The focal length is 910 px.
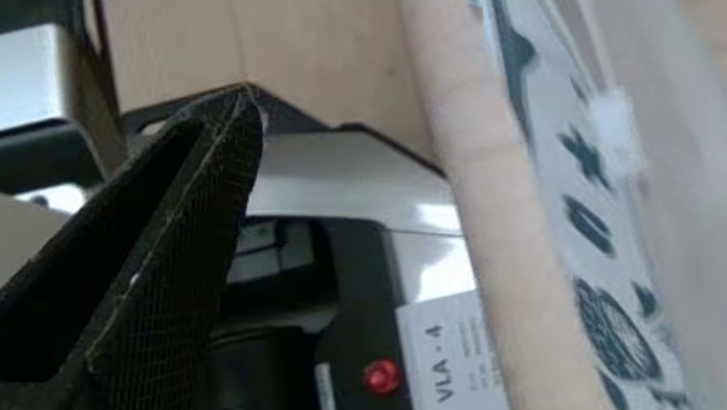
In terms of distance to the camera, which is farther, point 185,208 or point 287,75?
point 287,75

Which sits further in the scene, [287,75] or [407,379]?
[287,75]

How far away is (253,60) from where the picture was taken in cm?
118.7

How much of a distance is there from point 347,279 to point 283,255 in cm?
8.3

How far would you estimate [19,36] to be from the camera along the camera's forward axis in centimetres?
49.9

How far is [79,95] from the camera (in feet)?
1.620

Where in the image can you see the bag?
(611, 239)

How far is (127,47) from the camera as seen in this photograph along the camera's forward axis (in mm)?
1255

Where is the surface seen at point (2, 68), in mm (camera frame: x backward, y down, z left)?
(-496, -70, 179)

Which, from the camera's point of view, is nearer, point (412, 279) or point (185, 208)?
point (185, 208)

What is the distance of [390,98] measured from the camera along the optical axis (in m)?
1.117

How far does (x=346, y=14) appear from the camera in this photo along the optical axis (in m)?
1.159

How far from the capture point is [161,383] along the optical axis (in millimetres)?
94

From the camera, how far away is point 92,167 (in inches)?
19.48

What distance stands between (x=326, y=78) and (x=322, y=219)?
341 millimetres

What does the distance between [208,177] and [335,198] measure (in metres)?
0.742

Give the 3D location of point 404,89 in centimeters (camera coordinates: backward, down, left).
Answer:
(-112.0, -14.2, -5.2)

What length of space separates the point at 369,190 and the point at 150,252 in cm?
74.5
